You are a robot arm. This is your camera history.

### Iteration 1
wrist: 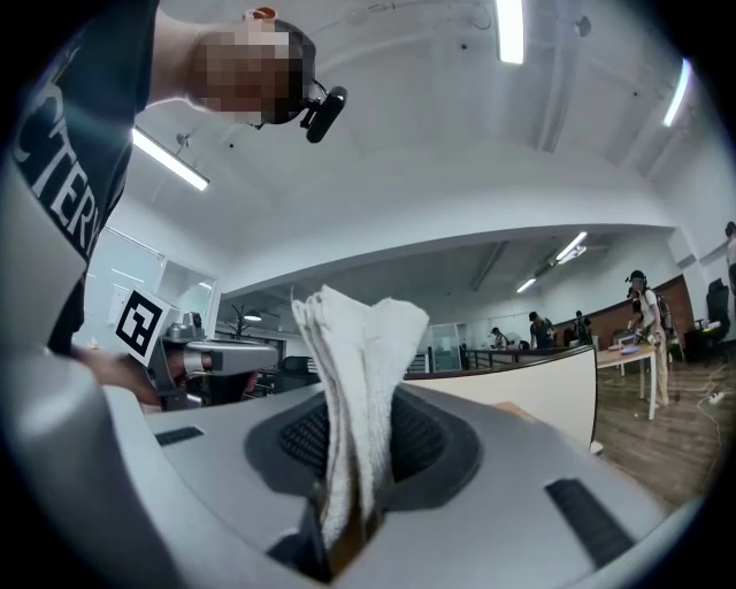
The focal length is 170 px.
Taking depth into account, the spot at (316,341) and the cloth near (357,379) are 0.031 m apart.
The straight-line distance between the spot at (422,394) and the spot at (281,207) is 3.028 m.
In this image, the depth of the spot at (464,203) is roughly 1.478 m.

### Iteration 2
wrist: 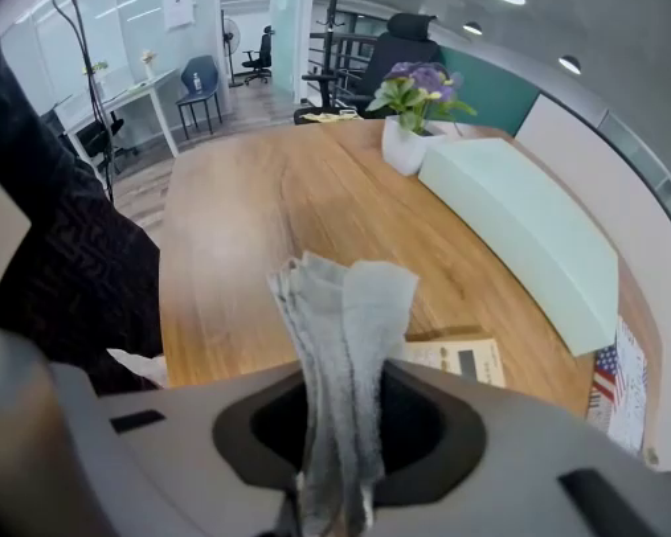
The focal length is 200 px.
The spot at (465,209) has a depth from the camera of 0.221 m.
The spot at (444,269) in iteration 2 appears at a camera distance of 0.191 m.
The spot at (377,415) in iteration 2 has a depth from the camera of 0.081 m.
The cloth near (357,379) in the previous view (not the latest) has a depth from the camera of 0.089 m.
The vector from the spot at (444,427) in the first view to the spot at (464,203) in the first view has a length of 1.945 m.
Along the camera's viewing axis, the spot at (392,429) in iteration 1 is 0.084 m out.
